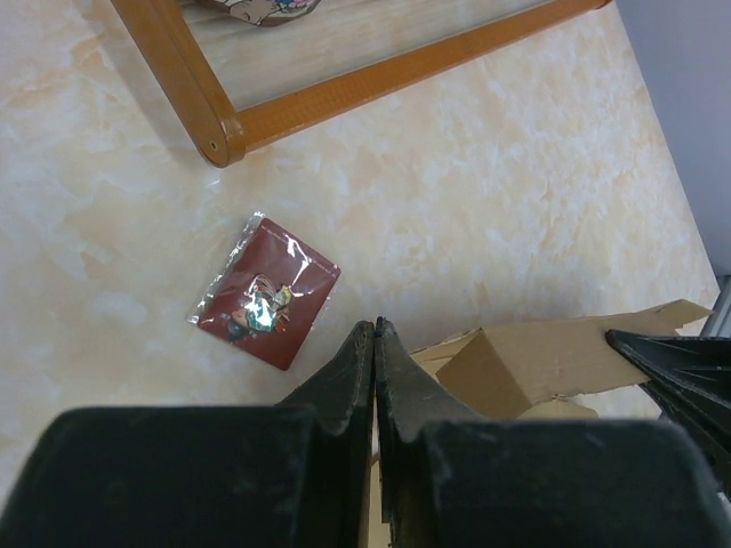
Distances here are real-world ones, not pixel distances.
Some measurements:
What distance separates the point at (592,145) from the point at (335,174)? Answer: 334 mm.
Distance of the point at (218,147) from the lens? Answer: 227 mm.
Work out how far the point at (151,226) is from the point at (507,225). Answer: 283 mm.
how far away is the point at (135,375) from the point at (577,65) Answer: 513 mm.
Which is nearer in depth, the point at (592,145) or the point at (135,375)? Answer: The point at (135,375).
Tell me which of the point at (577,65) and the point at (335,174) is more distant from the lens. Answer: The point at (577,65).
